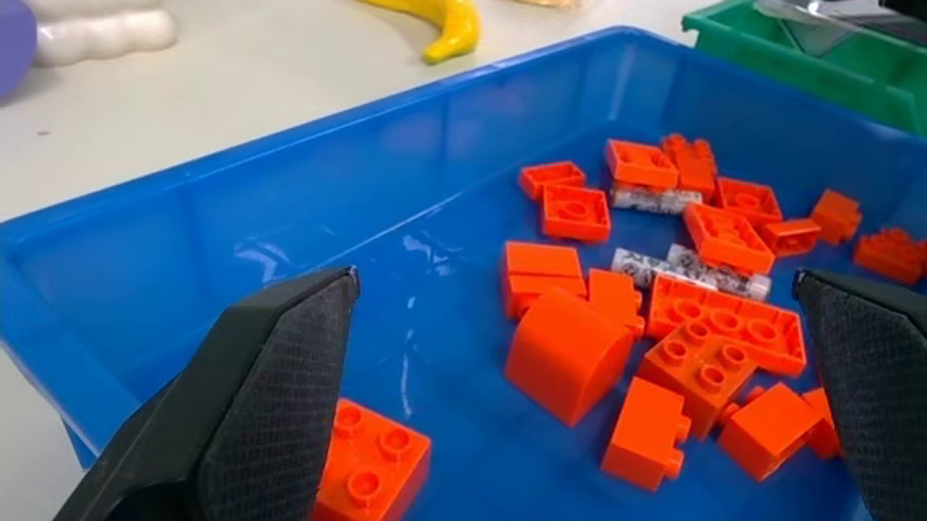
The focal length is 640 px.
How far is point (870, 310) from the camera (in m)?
0.080
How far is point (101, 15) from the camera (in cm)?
37.8
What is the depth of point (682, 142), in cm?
37.7
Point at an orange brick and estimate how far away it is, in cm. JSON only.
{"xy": [643, 456], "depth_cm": 19.4}
